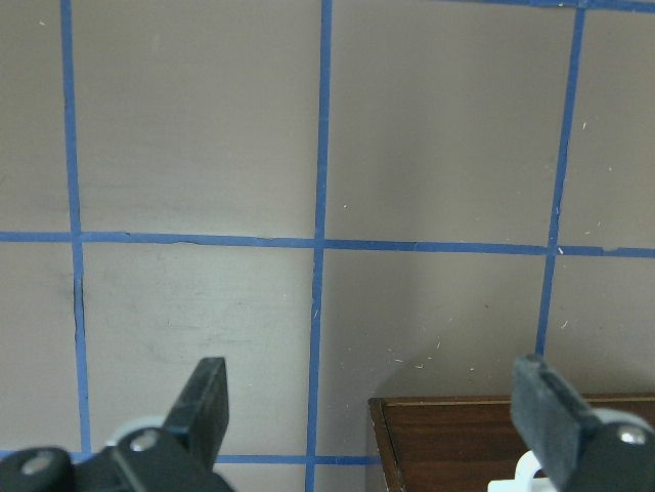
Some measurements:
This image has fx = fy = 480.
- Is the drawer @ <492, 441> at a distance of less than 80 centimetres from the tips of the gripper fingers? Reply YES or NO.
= YES
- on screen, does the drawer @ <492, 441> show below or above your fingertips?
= below
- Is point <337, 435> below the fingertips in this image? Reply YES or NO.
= YES
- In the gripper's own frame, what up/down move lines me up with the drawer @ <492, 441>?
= 18.7 centimetres down
